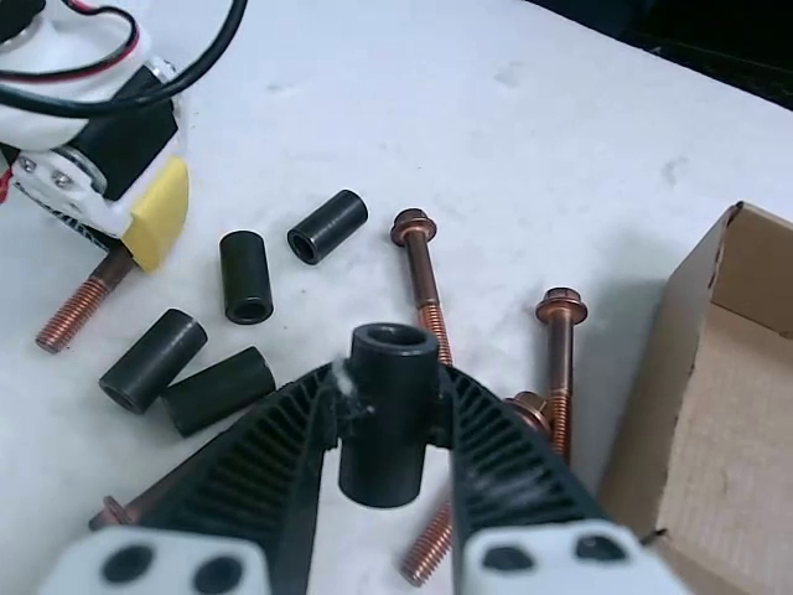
the black sleeve span ... 4.2 centimetres
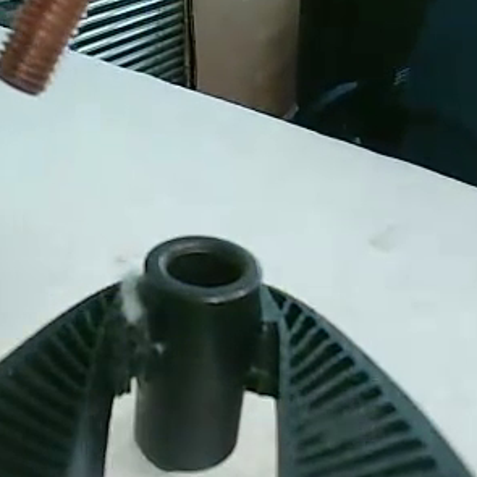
the short black sleeve span ... 4.2 centimetres
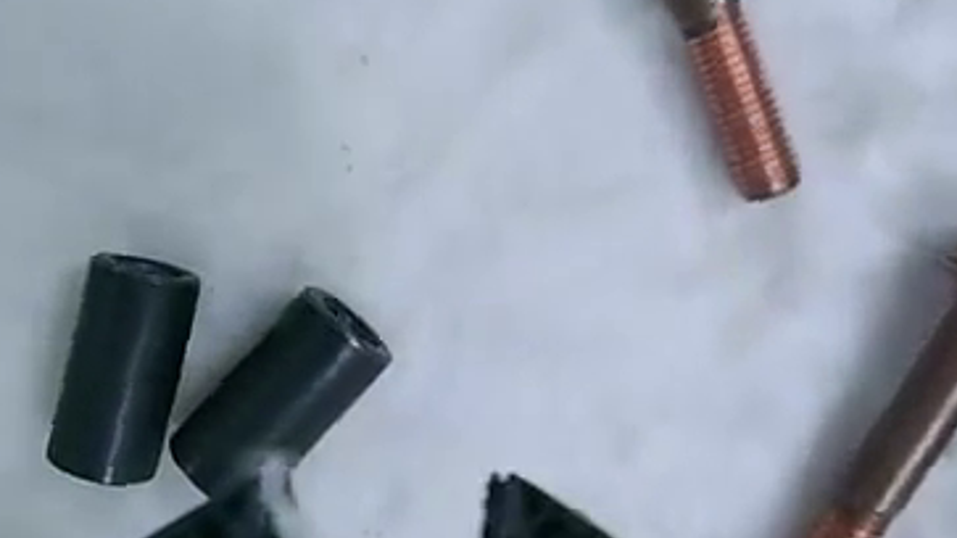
the sleeve span ... 3.7 centimetres
